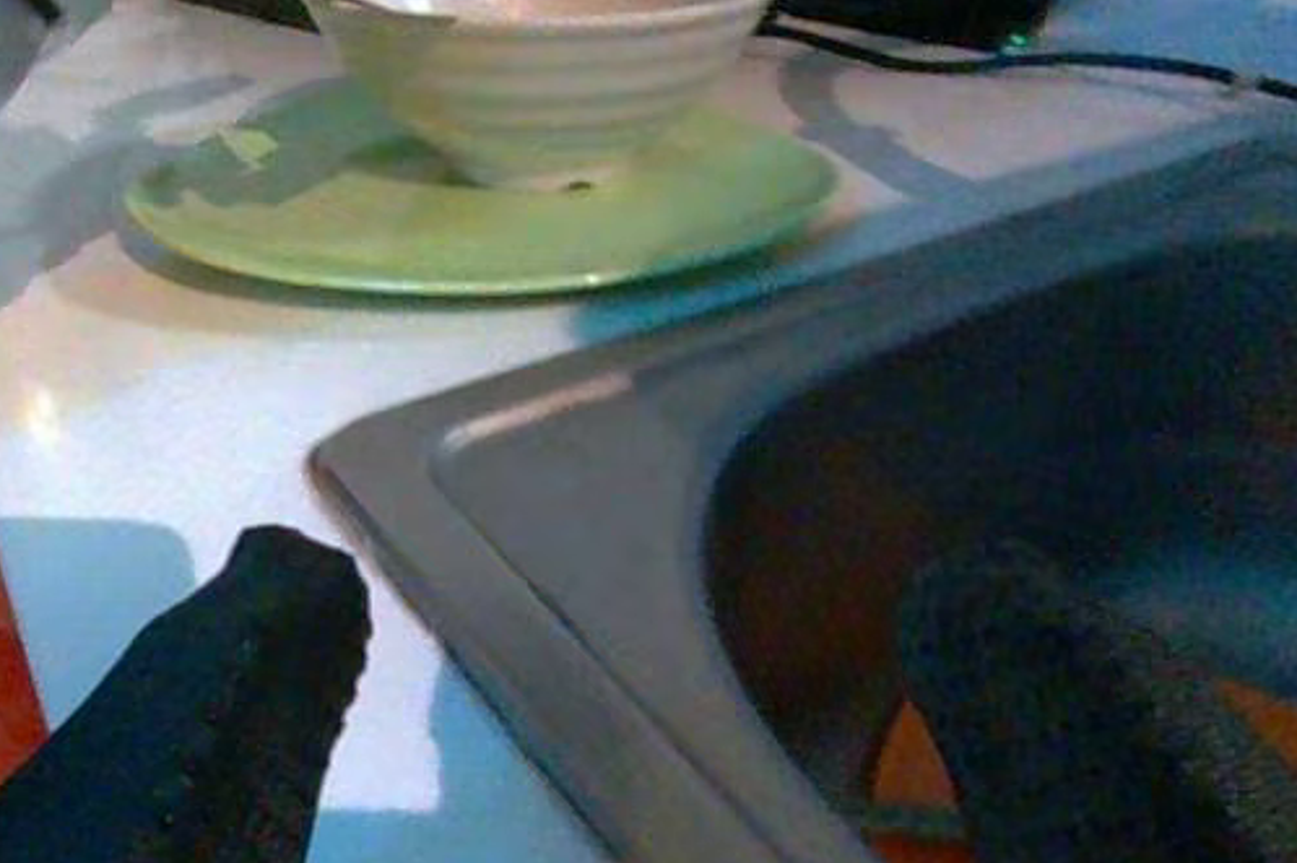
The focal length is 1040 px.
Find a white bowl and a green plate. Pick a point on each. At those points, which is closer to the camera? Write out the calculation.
White bowl: pixel (560, 50), depth: about 29.5 cm
Green plate: pixel (313, 193), depth: about 36.1 cm
Compare the depths: 29.5 < 36.1
Closer: white bowl
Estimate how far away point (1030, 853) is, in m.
0.08
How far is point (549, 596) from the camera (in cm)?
20.0
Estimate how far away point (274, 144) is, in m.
0.39
